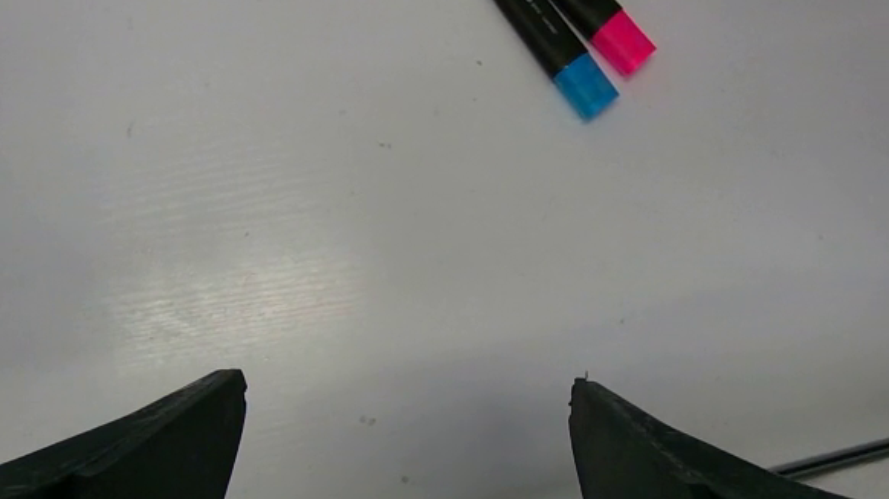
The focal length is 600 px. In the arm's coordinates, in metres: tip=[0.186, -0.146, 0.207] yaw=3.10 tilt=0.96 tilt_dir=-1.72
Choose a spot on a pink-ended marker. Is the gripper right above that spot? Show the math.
Pink-ended marker: pixel (599, 17)
Where the gripper would land: (366, 372)
Offset right in the image ≈ 0.133 m
Offset up in the image ≈ 0.212 m
Image right, in the arm's axes = (cos(yaw), sin(yaw)) = (cos(3.10), sin(3.10)) = (-0.999, 0.042)
Image up, in the arm's axes = (-sin(yaw), cos(yaw)) = (-0.042, -0.999)
Move = offset right × image right + offset up × image up = 0.133 × (-0.999, 0.042) + 0.212 × (-0.042, -0.999) = (-0.142, -0.206) m
Goal = tip + move = (0.186, -0.146) + (-0.142, -0.206) = (0.044, -0.352) m
Distance to move = √((-0.142)² + (-0.206)²) = 0.250 m
Lined up (within 0.02 m)? 0.250 ≥ 0.02, so no
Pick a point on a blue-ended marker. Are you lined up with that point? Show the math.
Blue-ended marker: pixel (544, 32)
Where the gripper would land: (366, 372)
Offset right in the image ≈ 0.100 m
Offset up in the image ≈ 0.199 m
Image right, in the arm's axes = (cos(yaw), sin(yaw)) = (cos(3.10), sin(3.10)) = (-0.999, 0.042)
Image up, in the arm's axes = (-sin(yaw), cos(yaw)) = (-0.042, -0.999)
Move = offset right × image right + offset up × image up = 0.100 × (-0.999, 0.042) + 0.199 × (-0.042, -0.999) = (-0.108, -0.195) m
Goal = tip + move = (0.186, -0.146) + (-0.108, -0.195) = (0.078, -0.341) m
Distance to move = √((-0.108)² + (-0.195)²) = 0.223 m
Lined up (within 0.02 m)? 0.223 ≥ 0.02, so no
